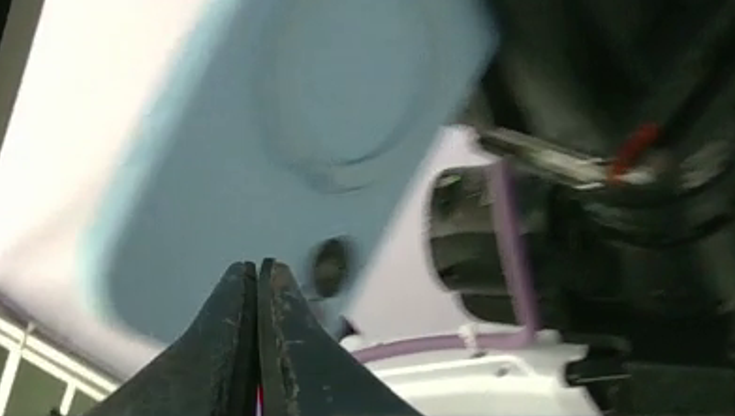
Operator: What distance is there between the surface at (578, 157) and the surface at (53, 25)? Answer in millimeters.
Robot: 792
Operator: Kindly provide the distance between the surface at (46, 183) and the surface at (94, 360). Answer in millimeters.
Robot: 221
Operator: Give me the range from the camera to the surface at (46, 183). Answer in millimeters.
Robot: 928
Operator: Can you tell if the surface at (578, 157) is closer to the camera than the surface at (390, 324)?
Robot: yes
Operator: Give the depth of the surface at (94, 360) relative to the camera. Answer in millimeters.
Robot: 955
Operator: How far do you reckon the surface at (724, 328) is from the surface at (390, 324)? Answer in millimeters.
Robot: 552
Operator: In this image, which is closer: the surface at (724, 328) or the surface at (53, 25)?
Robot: surface at (724, 328)
